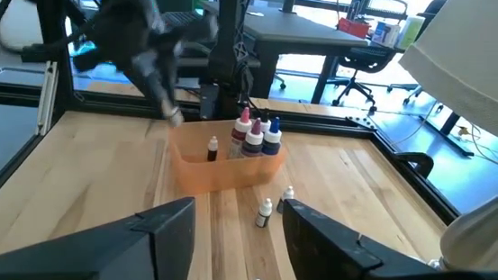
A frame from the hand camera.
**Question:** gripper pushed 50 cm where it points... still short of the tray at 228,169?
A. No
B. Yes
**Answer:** A

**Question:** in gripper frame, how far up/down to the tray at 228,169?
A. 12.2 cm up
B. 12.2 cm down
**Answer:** B

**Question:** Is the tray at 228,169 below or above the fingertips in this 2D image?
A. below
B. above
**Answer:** B

